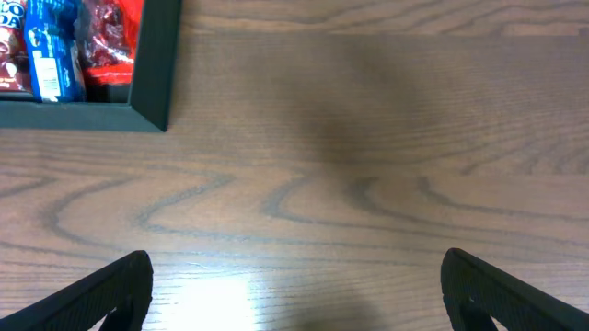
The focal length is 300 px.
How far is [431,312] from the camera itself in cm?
30.7

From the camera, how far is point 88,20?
0.308m

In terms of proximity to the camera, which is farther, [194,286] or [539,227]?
[539,227]

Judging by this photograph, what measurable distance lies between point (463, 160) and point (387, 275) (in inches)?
6.19

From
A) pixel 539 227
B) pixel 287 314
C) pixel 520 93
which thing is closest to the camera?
pixel 287 314

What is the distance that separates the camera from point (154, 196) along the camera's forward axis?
1.056 ft

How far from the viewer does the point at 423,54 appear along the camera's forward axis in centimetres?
36.7

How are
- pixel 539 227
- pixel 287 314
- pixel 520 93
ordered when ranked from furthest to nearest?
1. pixel 520 93
2. pixel 539 227
3. pixel 287 314

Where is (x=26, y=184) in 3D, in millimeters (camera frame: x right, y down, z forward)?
(-287, 22, 320)

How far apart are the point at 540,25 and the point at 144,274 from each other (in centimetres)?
51.2

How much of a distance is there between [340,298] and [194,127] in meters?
0.244

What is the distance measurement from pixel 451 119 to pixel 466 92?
4.1 cm

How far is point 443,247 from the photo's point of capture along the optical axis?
321mm

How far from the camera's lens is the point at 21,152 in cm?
32.7

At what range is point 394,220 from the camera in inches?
12.80

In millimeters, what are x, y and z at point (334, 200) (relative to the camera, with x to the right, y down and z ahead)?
(47, 40, 327)

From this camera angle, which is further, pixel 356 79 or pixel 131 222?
pixel 356 79

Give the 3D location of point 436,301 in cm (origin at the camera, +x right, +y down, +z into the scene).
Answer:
(15.2, 14.3, 31.0)

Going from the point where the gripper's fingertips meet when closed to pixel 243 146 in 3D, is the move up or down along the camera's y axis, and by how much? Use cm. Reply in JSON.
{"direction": "up", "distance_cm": 5.4}

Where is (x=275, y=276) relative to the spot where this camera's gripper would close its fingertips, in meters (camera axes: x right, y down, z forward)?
(-0.016, 0.082, 0.215)

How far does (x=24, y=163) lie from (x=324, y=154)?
1.085 feet

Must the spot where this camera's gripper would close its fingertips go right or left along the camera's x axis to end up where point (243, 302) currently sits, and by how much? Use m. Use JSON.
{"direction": "left", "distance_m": 0.049}

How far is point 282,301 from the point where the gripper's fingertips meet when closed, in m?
0.236

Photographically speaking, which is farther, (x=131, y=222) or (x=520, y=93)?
(x=520, y=93)

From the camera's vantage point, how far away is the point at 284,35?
365mm

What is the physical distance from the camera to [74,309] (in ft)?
0.211

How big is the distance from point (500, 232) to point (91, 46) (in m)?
0.481
